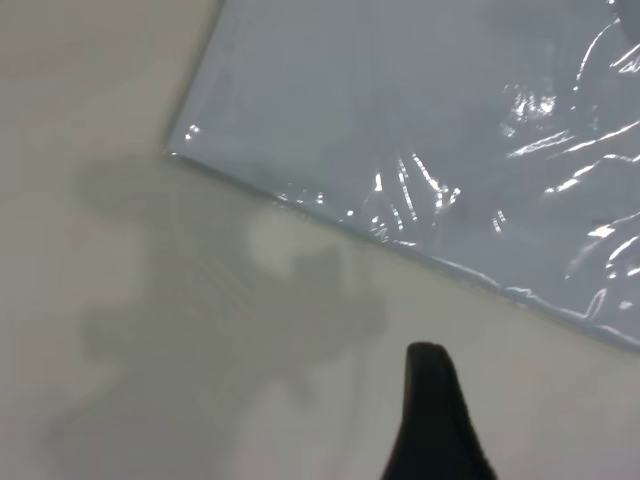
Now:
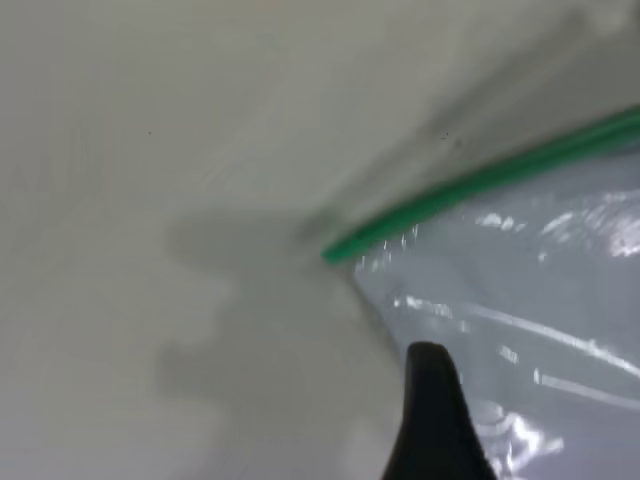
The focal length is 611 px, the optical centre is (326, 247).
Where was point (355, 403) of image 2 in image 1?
[270, 365]
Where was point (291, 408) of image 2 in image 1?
[207, 352]
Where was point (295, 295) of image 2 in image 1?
[246, 245]
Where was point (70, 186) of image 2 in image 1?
[53, 64]
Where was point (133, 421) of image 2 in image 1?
[44, 319]
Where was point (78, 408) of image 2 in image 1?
out of view
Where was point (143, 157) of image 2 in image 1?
[137, 61]
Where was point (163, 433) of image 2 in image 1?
[71, 340]
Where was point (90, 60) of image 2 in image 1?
out of view
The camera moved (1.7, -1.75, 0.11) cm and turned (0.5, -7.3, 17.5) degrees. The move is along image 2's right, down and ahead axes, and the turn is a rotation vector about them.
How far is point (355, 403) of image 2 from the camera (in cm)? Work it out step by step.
In image 1: (270, 365)
Lens distortion: small
Corrected for the turn = (270, 365) rotated by (-0.5, 7.3, -17.5) degrees = (386, 370)
Disparity in y = 370 - 403 = -33 px
Pixels from centre = 370 - 247 = 123 px
Depth = (focal length * move down - pixels from centre * move ahead) / disparity = (611 * (-1.75) - 123 * 0.11) / (-33) = (-1069.25 - 13.53) / (-33) = -1082.78 / (-33) = 32.8 cm
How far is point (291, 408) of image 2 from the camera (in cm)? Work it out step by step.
In image 1: (207, 352)
Lens distortion: small
Corrected for the turn = (207, 352) rotated by (-0.5, 7.3, -17.5) degrees = (322, 375)
Disparity in y = 375 - 408 = -33 px
Pixels from centre = 375 - 247 = 128 px
Depth = (focal length * move down - pixels from centre * move ahead) / disparity = (611 * (-1.75) - 128 * 0.11) / (-33) = (-1069.25 - 14.08) / (-33) = -1083.33 / (-33) = 32.8 cm
